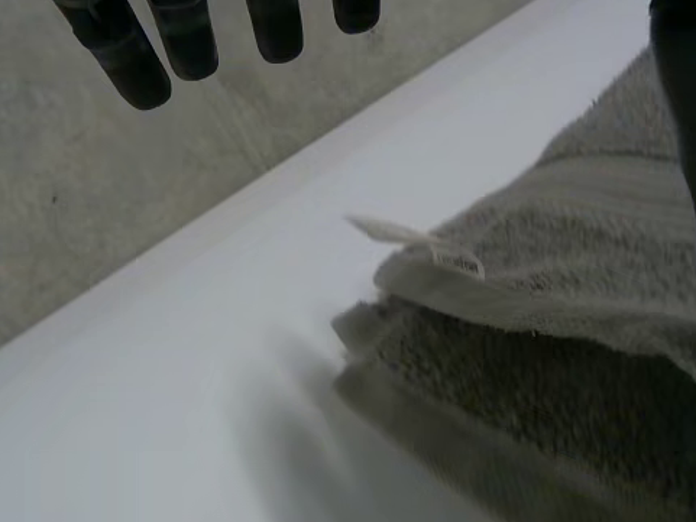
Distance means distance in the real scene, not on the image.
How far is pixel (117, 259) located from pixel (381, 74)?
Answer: About 39.4 cm, straight-line.
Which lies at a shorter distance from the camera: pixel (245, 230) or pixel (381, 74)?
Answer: It's pixel (245, 230).
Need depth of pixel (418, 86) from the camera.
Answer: 68.1 cm from the camera.
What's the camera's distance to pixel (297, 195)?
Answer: Maybe 52.7 cm.
